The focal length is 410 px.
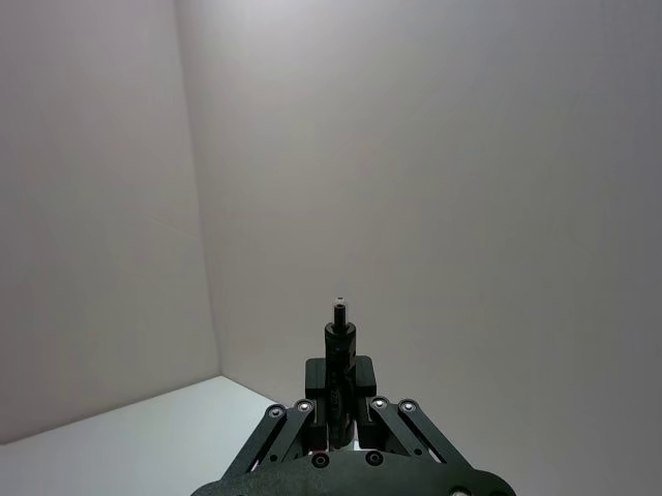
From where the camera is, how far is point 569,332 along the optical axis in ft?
1.197

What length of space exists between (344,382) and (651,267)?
0.995 feet

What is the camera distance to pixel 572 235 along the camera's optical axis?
0.353 m

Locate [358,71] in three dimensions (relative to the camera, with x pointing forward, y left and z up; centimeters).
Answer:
(51.9, -3.8, 22.6)

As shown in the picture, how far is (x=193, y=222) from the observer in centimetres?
88.4

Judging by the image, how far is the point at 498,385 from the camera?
42.6 centimetres

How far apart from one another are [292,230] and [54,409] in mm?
558

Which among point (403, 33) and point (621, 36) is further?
point (403, 33)

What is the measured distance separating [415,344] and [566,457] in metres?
0.189

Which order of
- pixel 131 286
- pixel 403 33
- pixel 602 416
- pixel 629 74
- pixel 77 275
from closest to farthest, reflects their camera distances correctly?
pixel 629 74
pixel 602 416
pixel 403 33
pixel 77 275
pixel 131 286

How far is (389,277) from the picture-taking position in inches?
20.79

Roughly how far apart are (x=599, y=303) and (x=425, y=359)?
21.0cm

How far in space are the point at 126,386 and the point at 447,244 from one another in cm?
71.5

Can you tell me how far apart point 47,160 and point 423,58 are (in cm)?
65.0

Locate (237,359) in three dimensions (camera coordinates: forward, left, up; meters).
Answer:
(0.902, 0.202, -0.246)

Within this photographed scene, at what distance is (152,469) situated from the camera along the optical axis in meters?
0.588

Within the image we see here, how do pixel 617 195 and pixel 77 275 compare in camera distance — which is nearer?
pixel 617 195

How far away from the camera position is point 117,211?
0.784 metres

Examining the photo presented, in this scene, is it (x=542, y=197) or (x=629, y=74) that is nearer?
(x=629, y=74)

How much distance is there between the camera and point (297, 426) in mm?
126

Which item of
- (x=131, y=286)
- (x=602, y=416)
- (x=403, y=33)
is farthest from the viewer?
(x=131, y=286)

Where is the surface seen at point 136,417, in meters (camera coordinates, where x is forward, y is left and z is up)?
(0.754, 0.359, -0.317)

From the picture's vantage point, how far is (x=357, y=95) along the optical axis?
1.728 ft
